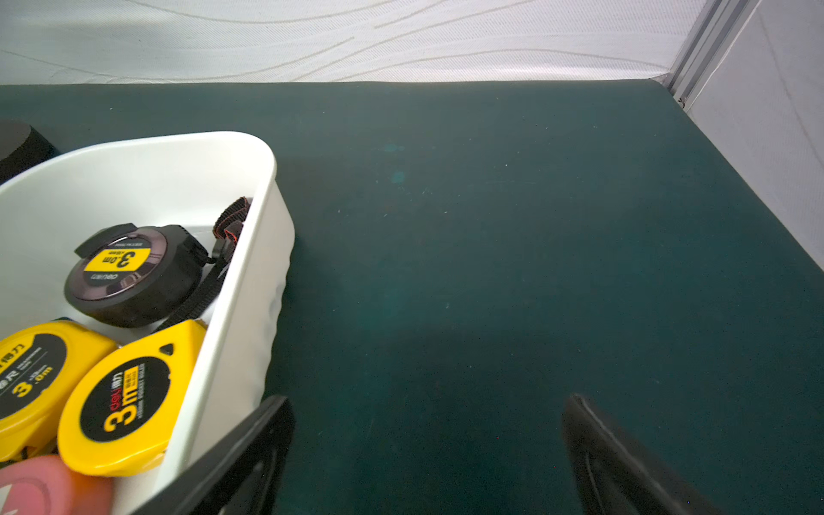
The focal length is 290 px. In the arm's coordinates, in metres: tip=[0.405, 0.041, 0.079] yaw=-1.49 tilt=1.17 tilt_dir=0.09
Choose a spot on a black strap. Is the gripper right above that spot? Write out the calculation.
Black strap: pixel (227, 228)
Where the gripper would land: (422, 450)
Offset right in the picture ≈ -0.140 m
Offset up in the picture ≈ 0.123 m
Picture right, in the arm's axes = (cos(yaw), sin(yaw)) = (cos(-1.49), sin(-1.49)) = (0.081, -0.997)
Picture up, in the arm's axes = (-sin(yaw), cos(yaw)) = (0.997, 0.081)
Move = offset right × picture right + offset up × picture up = -0.140 × (0.081, -0.997) + 0.123 × (0.997, 0.081) = (0.111, 0.150) m
Goal = tip + move = (0.405, 0.041) + (0.111, 0.150) = (0.516, 0.191) m
Length of the move = √(0.111² + 0.150²) = 0.187 m
Lined up (within 0.02 m)? 0.187 ≥ 0.02, so no
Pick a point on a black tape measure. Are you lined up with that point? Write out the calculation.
Black tape measure: pixel (133, 280)
Where the gripper would land: (422, 450)
Offset right in the picture ≈ -0.165 m
Offset up in the picture ≈ 0.071 m
Picture right, in the arm's axes = (cos(yaw), sin(yaw)) = (cos(-1.49), sin(-1.49)) = (0.081, -0.997)
Picture up, in the arm's axes = (-sin(yaw), cos(yaw)) = (0.997, 0.081)
Move = offset right × picture right + offset up × picture up = -0.165 × (0.081, -0.997) + 0.071 × (0.997, 0.081) = (0.057, 0.170) m
Goal = tip + move = (0.405, 0.041) + (0.057, 0.170) = (0.462, 0.211) m
Length of the move = √(0.057² + 0.170²) = 0.179 m
Lined up (within 0.02 m)? 0.179 ≥ 0.02, so no
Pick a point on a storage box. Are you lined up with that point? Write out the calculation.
Storage box: pixel (170, 179)
Where the gripper would land: (422, 450)
Offset right in the picture ≈ -0.197 m
Offset up in the picture ≈ 0.161 m
Picture right, in the arm's axes = (cos(yaw), sin(yaw)) = (cos(-1.49), sin(-1.49)) = (0.081, -0.997)
Picture up, in the arm's axes = (-sin(yaw), cos(yaw)) = (0.997, 0.081)
Move = offset right × picture right + offset up × picture up = -0.197 × (0.081, -0.997) + 0.161 × (0.997, 0.081) = (0.145, 0.209) m
Goal = tip + move = (0.405, 0.041) + (0.145, 0.209) = (0.550, 0.250) m
Length of the move = √(0.145² + 0.209²) = 0.254 m
Lined up (within 0.02 m)? 0.254 ≥ 0.02, so no
